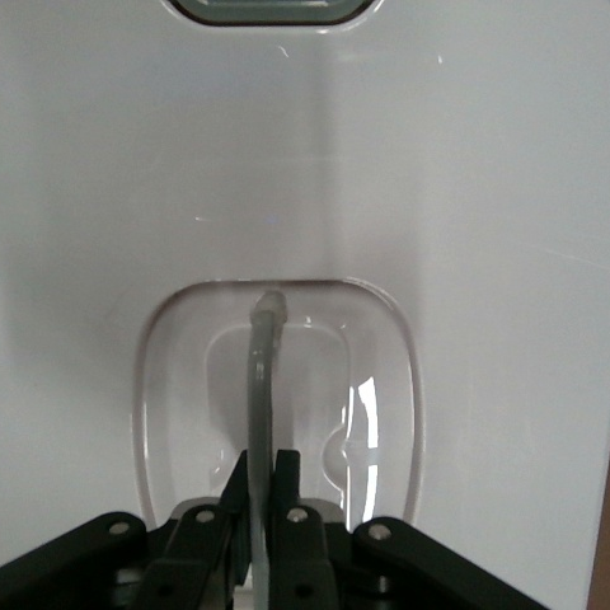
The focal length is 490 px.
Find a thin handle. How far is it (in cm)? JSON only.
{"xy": [261, 381], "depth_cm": 14.9}
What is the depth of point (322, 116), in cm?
14.3
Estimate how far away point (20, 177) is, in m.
0.151
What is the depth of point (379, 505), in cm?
17.6
